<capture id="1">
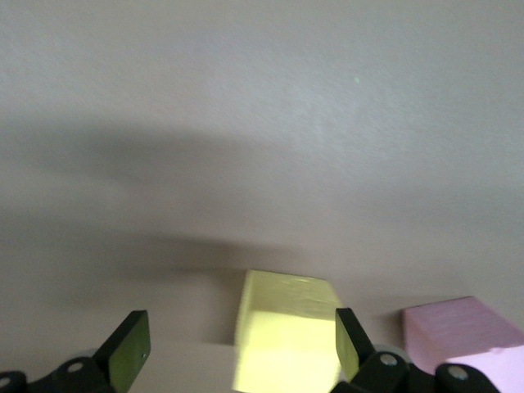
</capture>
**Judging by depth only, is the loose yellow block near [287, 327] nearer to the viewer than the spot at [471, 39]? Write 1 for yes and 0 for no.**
1

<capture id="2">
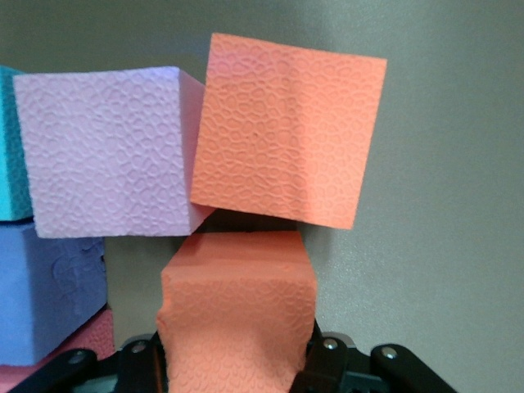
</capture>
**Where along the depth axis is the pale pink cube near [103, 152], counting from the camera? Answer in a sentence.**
It's 110 millimetres away.

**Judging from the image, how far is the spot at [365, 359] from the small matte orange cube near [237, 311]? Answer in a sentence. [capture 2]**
It comes to 49 millimetres.

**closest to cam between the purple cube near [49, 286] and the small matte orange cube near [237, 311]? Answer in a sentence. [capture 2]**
That's the small matte orange cube.

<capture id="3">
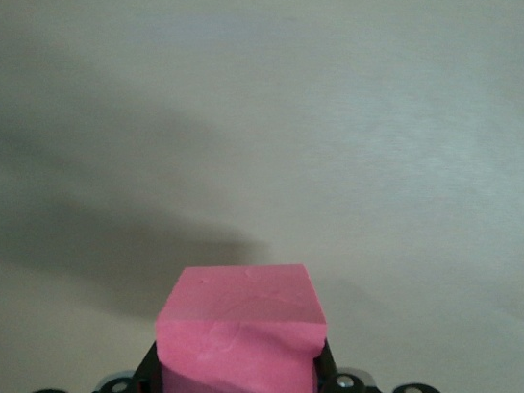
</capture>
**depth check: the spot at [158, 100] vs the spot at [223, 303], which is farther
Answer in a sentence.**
The spot at [158, 100] is deeper.

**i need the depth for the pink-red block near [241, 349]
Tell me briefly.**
Around 123 millimetres.

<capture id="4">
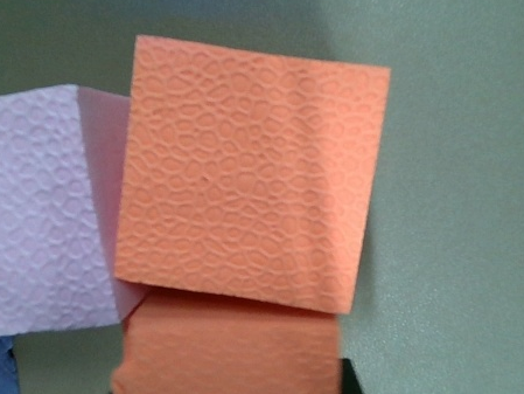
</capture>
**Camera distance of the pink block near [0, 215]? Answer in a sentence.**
It's 108 millimetres away.

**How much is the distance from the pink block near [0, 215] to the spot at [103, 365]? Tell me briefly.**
Best guess: 96 millimetres.

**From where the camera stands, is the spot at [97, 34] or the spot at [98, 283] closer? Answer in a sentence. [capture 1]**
Pretty sure it's the spot at [97, 34].

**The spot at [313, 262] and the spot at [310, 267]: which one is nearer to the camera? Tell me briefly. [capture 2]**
the spot at [310, 267]

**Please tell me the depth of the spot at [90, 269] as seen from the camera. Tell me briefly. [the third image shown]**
Approximately 232 millimetres.

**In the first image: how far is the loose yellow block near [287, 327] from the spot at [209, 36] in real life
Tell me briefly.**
About 188 millimetres.

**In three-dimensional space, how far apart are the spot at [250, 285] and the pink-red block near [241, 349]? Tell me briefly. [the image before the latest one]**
roughly 32 millimetres

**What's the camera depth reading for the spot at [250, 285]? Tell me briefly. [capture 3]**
About 151 millimetres.

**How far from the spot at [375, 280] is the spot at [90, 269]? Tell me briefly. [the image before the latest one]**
roughly 181 millimetres

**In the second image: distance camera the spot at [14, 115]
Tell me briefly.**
Maybe 123 millimetres.

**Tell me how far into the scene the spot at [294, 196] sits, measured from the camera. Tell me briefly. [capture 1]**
Estimated at 232 millimetres.

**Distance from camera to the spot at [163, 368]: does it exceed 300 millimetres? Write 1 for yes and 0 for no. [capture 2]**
0

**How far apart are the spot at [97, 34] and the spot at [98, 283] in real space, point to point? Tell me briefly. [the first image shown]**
Best guess: 172 millimetres.

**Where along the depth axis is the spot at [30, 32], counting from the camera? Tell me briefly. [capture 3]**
207 millimetres or so.

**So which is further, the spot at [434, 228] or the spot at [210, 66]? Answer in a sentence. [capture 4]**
The spot at [434, 228] is further.

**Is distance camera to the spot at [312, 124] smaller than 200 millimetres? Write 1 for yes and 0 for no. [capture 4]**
1

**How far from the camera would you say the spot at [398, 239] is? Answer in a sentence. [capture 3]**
That's 233 millimetres.

